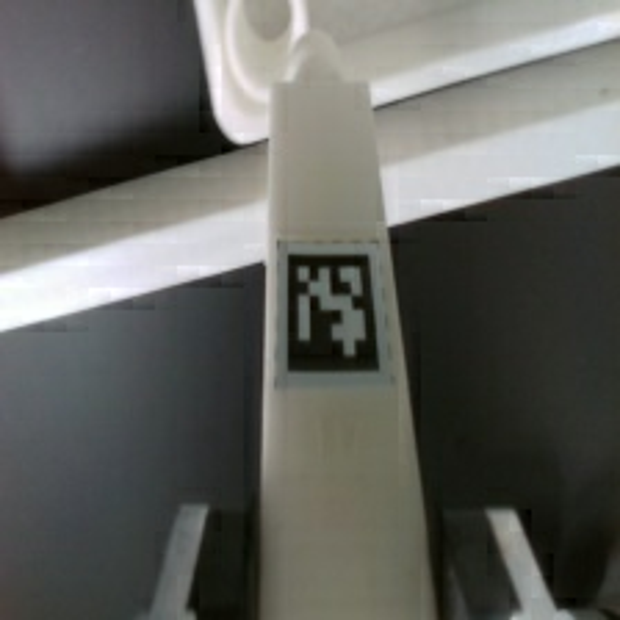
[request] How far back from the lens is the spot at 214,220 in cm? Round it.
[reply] 22
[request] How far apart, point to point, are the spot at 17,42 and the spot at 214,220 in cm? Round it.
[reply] 10
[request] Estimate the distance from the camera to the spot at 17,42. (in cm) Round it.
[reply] 20
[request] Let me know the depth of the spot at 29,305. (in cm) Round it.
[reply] 23
